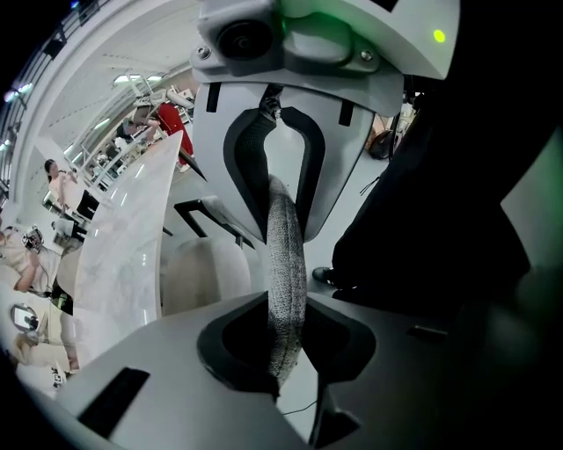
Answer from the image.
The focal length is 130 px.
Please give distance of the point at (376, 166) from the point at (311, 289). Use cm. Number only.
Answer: 147.1
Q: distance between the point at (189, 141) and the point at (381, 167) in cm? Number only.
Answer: 252.8
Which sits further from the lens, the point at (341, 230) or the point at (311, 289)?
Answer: point at (341, 230)
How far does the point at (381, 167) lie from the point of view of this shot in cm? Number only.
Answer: 122.0
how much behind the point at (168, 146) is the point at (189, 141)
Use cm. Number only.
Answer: 108.3
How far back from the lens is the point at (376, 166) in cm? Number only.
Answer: 123.8
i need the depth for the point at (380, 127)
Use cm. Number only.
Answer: 113.0
